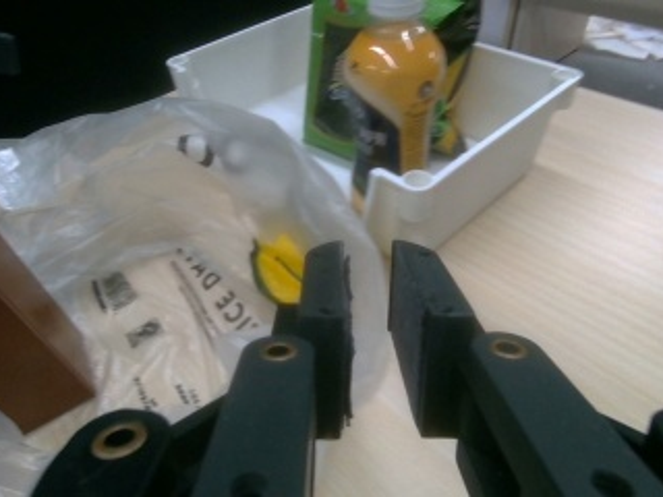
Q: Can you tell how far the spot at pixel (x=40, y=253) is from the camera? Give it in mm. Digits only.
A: 297
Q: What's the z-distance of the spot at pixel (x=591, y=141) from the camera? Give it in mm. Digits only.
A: 397
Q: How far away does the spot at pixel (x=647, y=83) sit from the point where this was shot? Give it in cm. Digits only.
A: 166.4
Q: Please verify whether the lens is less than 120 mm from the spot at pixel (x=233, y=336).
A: no
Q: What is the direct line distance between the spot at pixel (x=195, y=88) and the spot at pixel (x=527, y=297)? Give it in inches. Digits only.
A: 13.4
